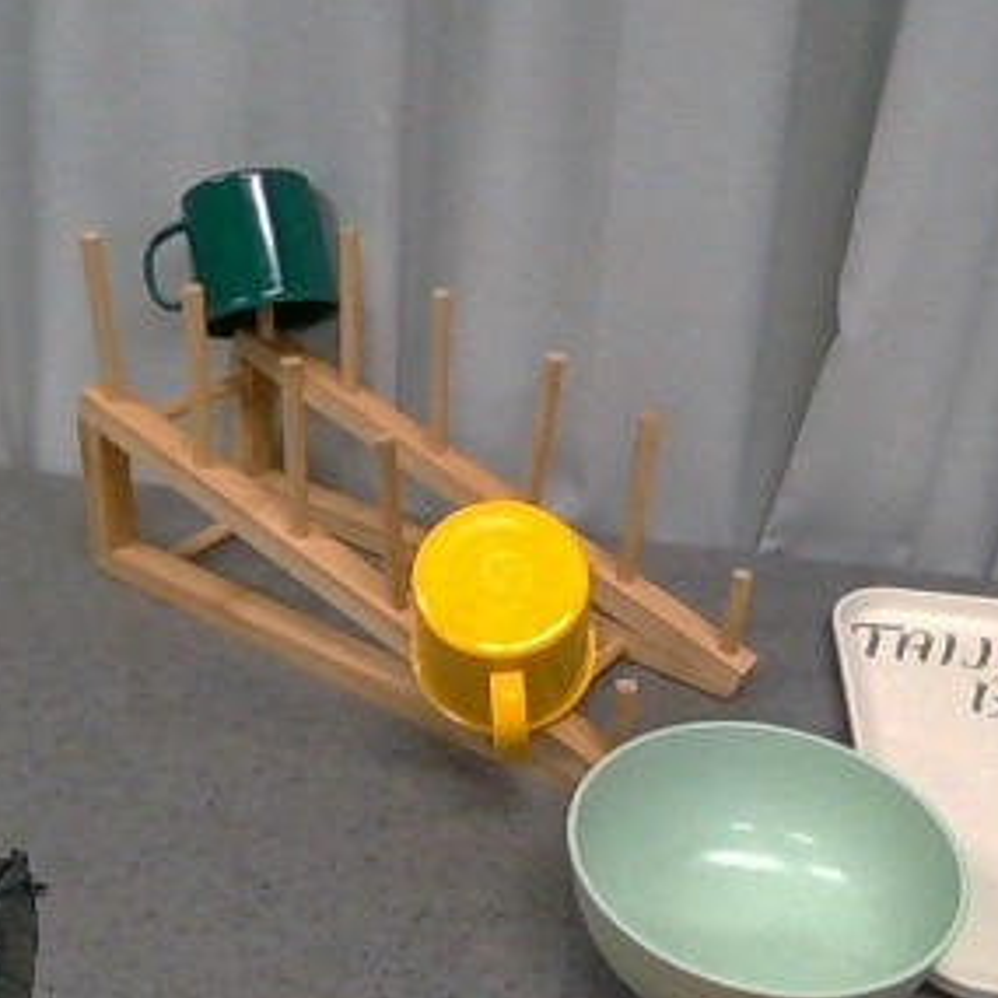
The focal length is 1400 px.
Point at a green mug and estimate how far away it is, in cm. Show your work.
Pixel: (253, 225)
Opposite edges: (228, 174), (243, 324)
Apparent size = √((243 − 228)² + (324 − 174)²) = 151 px
Actual size ≈ 7.3 cm
Depth = focal length × actual size ÷ apparent size = 1400 × 7.3 ÷ 151 = 67.7 cm
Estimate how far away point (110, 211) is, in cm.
72.9
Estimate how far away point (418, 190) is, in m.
0.706
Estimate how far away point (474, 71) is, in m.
0.666
